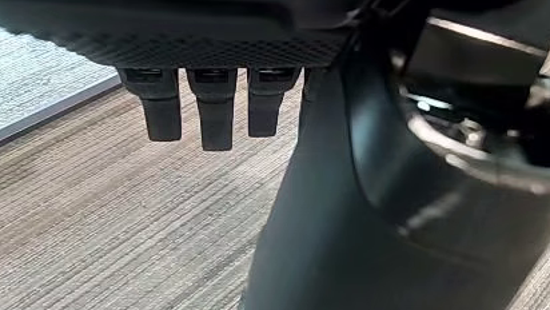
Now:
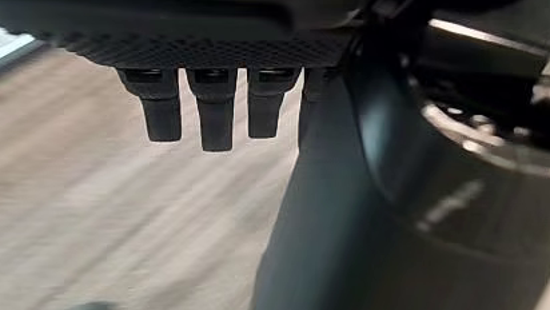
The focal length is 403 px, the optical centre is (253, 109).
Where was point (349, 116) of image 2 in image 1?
on the gripper
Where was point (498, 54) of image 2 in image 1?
on the gripper
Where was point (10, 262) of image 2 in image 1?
[159, 226]
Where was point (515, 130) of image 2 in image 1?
on the gripper
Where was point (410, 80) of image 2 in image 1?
on the gripper
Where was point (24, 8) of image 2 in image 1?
on the gripper
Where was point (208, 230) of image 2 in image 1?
hidden
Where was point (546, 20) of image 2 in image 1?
on the gripper
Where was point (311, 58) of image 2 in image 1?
on the gripper
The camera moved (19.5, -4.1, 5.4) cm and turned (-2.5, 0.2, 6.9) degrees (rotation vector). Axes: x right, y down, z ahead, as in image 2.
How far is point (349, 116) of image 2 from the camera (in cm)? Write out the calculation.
Match in image 1: it moves with the camera, so can't triangulate
Depth ~ 7.1 cm
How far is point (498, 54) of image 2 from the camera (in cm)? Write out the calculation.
Match in image 1: it moves with the camera, so can't triangulate
Depth ~ 6.1 cm
